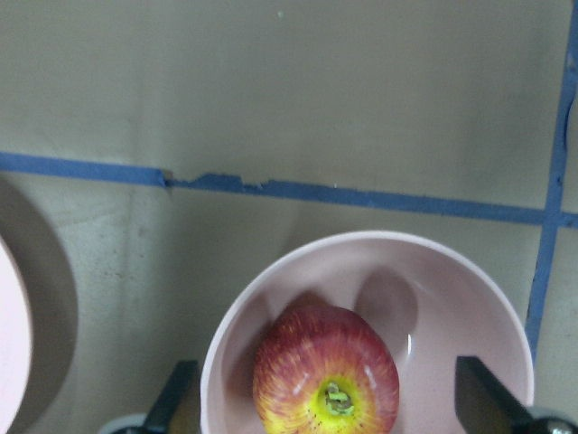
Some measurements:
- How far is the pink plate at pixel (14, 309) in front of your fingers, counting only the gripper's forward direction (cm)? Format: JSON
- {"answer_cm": 6.0}
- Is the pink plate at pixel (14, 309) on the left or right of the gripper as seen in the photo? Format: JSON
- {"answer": "left"}
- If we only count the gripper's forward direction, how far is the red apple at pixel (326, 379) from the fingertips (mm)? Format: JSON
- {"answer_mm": 22}
